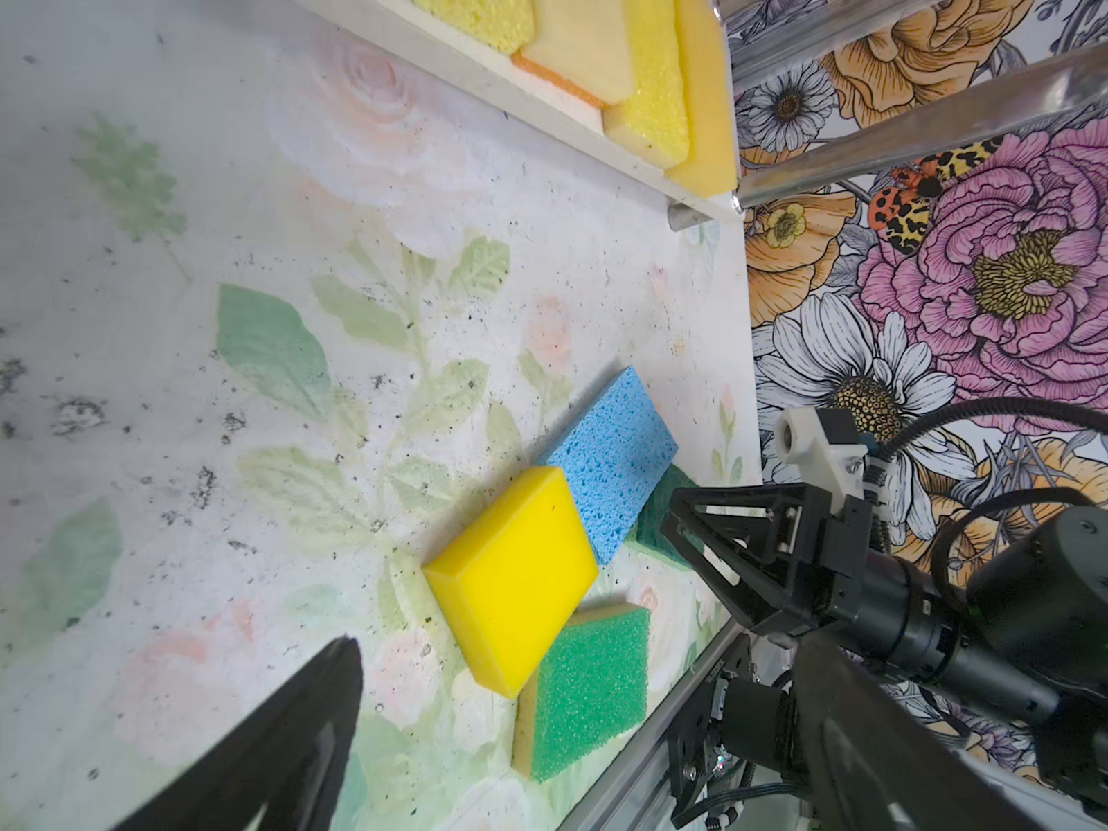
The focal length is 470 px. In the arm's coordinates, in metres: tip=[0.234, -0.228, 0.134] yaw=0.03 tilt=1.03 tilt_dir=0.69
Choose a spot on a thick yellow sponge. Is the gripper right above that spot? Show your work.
Thick yellow sponge: pixel (646, 125)
Spot straight below the gripper: (303, 567)
Gap right in the image ≈ 0.131 m
Gap up in the image ≈ 0.201 m
Image right, in the arm's axes = (cos(yaw), sin(yaw)) = (cos(0.03), sin(0.03)) = (1.000, 0.030)
Image up, in the arm's axes = (-sin(yaw), cos(yaw)) = (-0.030, 1.000)
Move = gap right × image right + gap up × image up = 0.131 × (1.000, 0.030) + 0.201 × (-0.030, 1.000) = (0.125, 0.205) m
Goal = tip + move = (0.234, -0.228) + (0.125, 0.205) = (0.359, -0.023) m
Length of the move = √(0.125² + 0.205²) = 0.240 m
Lined up (within 0.02 m)? 0.240 ≥ 0.02, so no
